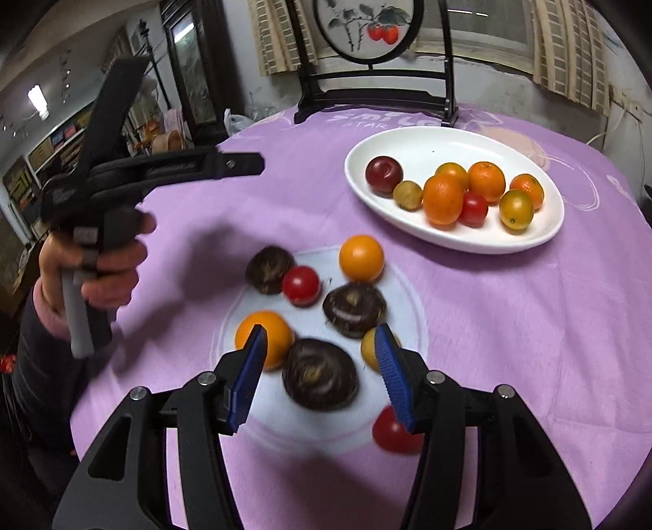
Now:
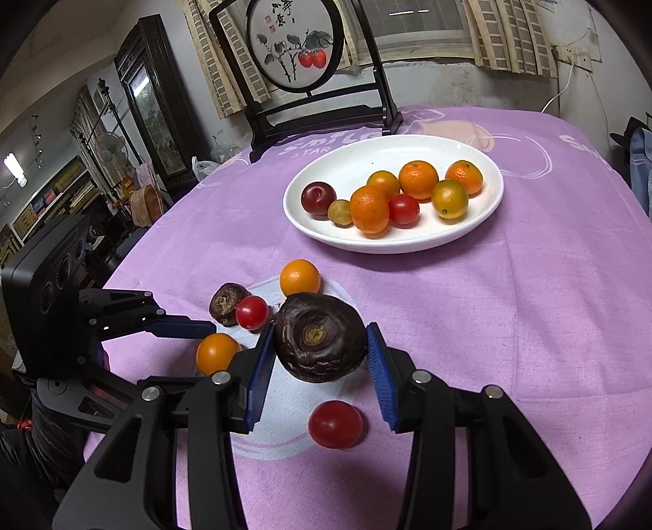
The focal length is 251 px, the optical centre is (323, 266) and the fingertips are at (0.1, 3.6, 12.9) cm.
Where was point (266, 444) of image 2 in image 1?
[303, 440]
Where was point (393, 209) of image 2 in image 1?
[465, 205]
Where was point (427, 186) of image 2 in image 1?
[495, 190]
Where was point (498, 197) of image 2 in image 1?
[560, 221]
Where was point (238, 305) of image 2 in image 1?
[286, 274]
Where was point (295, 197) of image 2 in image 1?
[358, 166]
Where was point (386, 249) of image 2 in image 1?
[454, 244]
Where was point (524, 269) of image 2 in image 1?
[572, 297]
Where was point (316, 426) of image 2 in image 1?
[383, 428]
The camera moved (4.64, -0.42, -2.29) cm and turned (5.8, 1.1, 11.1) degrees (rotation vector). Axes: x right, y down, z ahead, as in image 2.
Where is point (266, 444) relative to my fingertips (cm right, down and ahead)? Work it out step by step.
Same point in image 1: (303, 440)
Lens distortion: too large to triangulate
Depth ≈ 13.5 cm
Right of the camera ≈ -3.8 cm
Down from the camera ≈ 12.0 cm
From the fingertips = (right, down, depth) - fingertips = (-3.8, 12.0, 13.5) - (0.1, 3.6, 12.9) = (-3.9, 8.4, 0.6) cm
Would closing now pinch that exact spot? no
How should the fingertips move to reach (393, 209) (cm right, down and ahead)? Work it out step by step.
Same point in image 1: (465, 205)
Lens distortion: too large to triangulate
Depth ≈ 22.4 cm
Right of the camera ≈ 6.5 cm
Down from the camera ≈ -5.3 cm
From the fingertips = (right, down, depth) - fingertips = (6.5, -5.3, 22.4) - (0.1, 3.6, 12.9) = (6.4, -8.9, 9.5) cm
Would closing now pinch that exact spot? no
